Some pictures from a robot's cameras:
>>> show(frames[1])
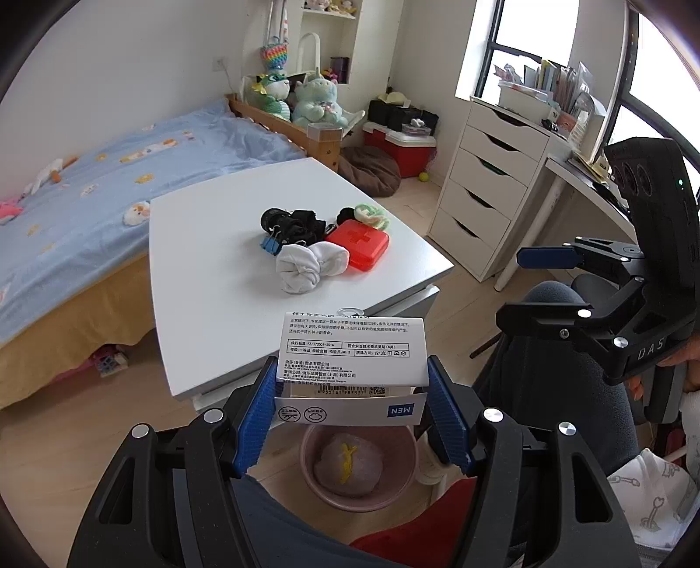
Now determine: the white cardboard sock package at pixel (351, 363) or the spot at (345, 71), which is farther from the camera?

the spot at (345, 71)

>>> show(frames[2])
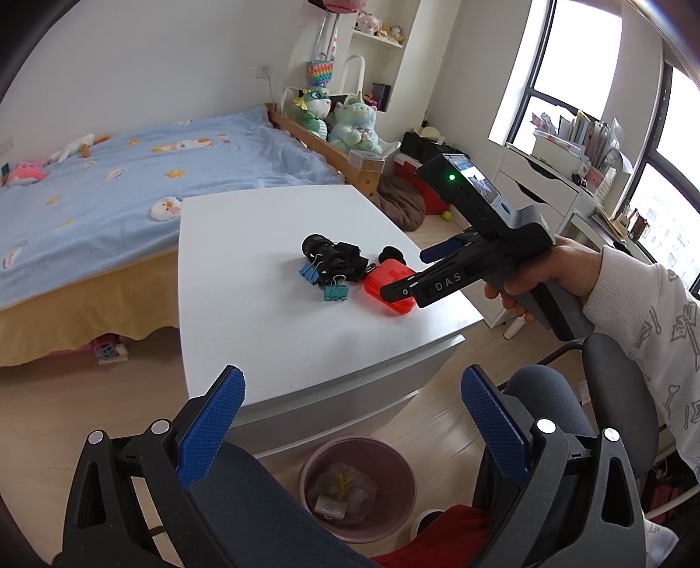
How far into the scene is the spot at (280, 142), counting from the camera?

approximately 80.8 centimeters

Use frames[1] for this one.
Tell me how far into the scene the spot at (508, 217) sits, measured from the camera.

approximately 84.0 centimeters

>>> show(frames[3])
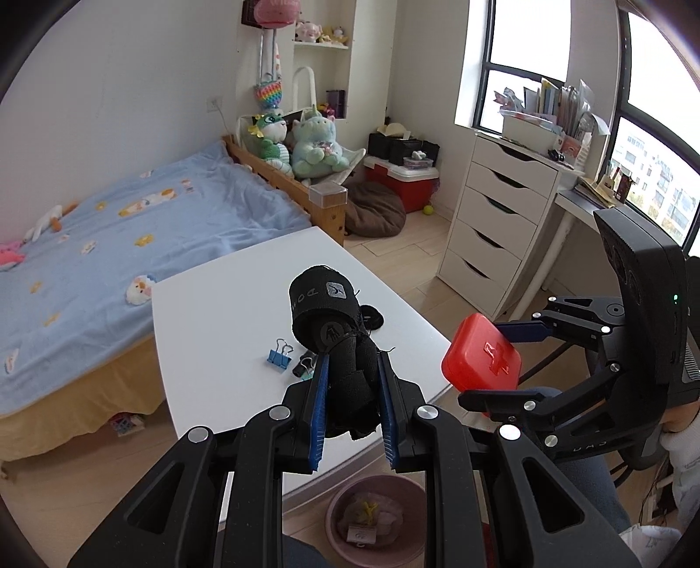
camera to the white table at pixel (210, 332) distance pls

approximately 31.9 centimeters

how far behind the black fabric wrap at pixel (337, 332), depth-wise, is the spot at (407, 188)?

approximately 138.6 centimeters

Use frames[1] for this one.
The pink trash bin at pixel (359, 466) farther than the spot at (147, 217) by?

approximately 10.8 centimeters

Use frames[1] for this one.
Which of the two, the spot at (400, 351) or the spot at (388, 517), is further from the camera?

the spot at (388, 517)

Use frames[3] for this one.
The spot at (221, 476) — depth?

approximately 6.1 centimeters

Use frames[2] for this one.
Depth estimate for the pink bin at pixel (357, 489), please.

approximately 50.4 centimeters

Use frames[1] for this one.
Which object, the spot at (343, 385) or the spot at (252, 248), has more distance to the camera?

the spot at (252, 248)

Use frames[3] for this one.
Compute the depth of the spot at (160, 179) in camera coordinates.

approximately 95.8 centimeters

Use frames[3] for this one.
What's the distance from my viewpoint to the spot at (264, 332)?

approximately 32.9 centimeters

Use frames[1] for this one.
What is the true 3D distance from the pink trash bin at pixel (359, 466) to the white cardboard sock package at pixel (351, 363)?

approximately 55.8 centimeters

